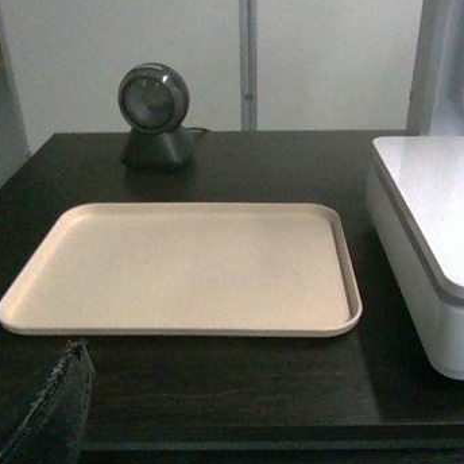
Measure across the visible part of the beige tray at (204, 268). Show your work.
Real size ≈ 30.5 cm
Endpoints: (25, 267), (353, 270)
Size in the image = sqrt((353 - 25)^2 + (270 - 267)^2) = 328 px
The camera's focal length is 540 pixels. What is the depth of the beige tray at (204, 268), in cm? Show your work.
Distance = focal length * real size / size in the image = 540 * 30.5 / 328 = 50.2 cm
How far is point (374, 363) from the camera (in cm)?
40.4
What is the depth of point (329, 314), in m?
0.45
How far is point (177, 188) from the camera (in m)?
0.68
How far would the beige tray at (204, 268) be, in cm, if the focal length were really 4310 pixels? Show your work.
Distance = focal length * real size / size in the image = 4310 * 30.5 / 328 = 400.8 cm
